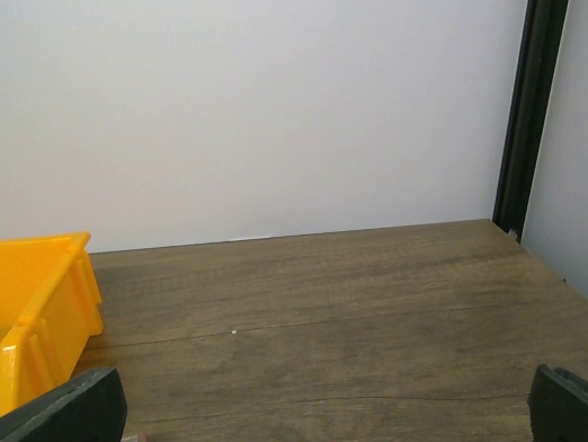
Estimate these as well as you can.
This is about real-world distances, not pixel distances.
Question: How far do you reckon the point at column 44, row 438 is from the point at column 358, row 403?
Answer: 23.7 cm.

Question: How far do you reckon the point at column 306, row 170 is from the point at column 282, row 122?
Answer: 6.4 cm.

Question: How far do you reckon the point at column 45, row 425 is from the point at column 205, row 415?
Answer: 22.5 cm.

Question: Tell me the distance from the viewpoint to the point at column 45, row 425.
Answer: 7.2 cm.

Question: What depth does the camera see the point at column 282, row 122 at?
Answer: 49.7 cm.

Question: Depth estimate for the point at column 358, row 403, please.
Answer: 27.8 cm.

